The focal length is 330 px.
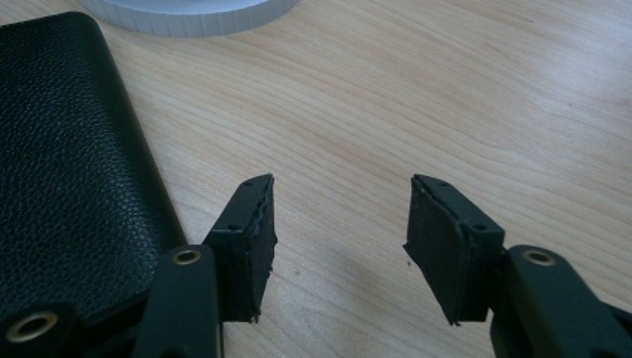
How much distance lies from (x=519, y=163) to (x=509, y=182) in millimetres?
17

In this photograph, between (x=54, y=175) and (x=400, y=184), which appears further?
(x=400, y=184)

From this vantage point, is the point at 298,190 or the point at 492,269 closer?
the point at 492,269

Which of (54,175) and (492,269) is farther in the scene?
(54,175)

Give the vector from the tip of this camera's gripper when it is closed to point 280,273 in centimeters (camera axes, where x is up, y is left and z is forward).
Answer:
(-3.1, 2.2, 1.5)

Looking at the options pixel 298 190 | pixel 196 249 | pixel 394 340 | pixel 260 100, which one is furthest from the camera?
pixel 260 100

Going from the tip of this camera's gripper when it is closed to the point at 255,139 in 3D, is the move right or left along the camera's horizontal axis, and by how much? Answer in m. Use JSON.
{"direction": "left", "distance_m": 0.039}

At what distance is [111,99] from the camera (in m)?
0.146

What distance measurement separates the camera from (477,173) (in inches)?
6.51

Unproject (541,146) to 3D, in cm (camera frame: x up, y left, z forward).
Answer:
(1.8, -12.7, 18.1)

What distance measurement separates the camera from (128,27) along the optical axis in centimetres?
19.6

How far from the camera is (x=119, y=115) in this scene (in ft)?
0.467

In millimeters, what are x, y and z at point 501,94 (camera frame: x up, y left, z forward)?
(53, -117, 202)

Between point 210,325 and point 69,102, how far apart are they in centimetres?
14.2

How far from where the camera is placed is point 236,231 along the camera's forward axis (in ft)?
0.220

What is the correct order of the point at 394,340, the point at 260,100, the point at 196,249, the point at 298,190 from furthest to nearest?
the point at 260,100
the point at 298,190
the point at 394,340
the point at 196,249

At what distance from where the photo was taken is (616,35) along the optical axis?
258 millimetres

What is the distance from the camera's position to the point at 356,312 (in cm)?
12.3

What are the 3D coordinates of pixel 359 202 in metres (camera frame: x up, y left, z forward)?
(-0.011, -0.020, 0.149)

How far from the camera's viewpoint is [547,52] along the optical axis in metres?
0.234

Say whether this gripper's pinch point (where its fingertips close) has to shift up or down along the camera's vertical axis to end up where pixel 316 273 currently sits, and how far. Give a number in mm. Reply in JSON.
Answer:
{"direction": "down", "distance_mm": 31}

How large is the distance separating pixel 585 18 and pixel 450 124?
0.199 meters

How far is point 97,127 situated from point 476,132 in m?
0.188

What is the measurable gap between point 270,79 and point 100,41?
0.091 m

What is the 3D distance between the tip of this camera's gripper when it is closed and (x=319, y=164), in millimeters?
48

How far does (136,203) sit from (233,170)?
0.044m

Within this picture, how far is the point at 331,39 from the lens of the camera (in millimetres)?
215
